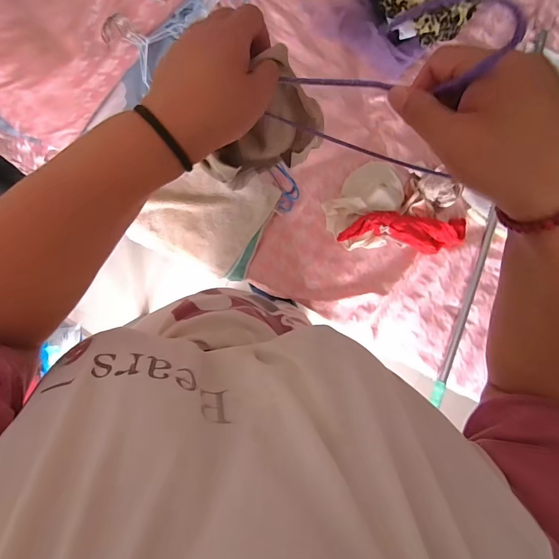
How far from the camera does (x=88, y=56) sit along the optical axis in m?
0.672

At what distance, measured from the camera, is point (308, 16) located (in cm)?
77.3

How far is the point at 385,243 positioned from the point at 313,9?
1.878ft

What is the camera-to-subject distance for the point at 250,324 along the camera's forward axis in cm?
35.6

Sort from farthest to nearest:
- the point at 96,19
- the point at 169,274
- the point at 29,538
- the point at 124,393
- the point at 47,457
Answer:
the point at 169,274 → the point at 96,19 → the point at 124,393 → the point at 47,457 → the point at 29,538

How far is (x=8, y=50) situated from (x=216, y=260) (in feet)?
2.005

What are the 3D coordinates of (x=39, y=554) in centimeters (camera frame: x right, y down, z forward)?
(-9.3, 10.4, 14.3)

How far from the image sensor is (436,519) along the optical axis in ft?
0.624

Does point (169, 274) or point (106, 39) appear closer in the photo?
point (106, 39)

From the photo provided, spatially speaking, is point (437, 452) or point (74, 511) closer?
point (74, 511)

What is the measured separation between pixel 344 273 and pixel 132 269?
0.824 m

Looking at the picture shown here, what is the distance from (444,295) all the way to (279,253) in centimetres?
41.3

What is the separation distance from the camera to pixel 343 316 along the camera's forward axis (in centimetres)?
89.3

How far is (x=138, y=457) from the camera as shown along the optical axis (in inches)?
7.25

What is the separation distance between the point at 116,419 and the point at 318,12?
92.4 cm

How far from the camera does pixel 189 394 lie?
23.4 centimetres

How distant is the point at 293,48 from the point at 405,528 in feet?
3.079

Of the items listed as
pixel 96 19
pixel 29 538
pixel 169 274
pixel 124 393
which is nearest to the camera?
pixel 29 538

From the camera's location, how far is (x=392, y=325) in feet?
2.938

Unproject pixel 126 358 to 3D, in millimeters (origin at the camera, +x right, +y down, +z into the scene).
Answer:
(-103, 51, 238)

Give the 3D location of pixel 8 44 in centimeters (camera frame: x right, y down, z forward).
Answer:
(-55.6, -48.4, 65.9)

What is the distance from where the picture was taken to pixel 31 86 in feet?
2.216

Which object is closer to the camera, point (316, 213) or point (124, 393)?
point (124, 393)
